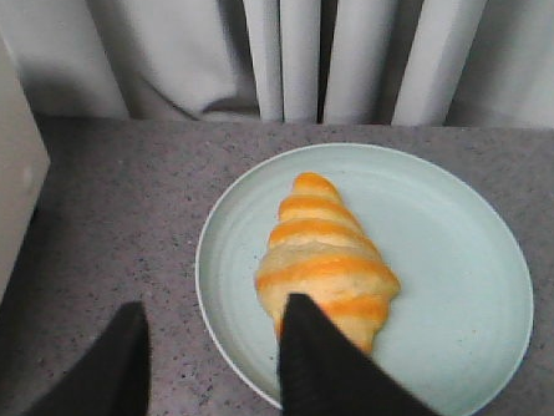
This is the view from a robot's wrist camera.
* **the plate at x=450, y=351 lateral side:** right
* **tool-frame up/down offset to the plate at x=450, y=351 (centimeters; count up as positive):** -15
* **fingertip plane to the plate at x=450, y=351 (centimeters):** 20
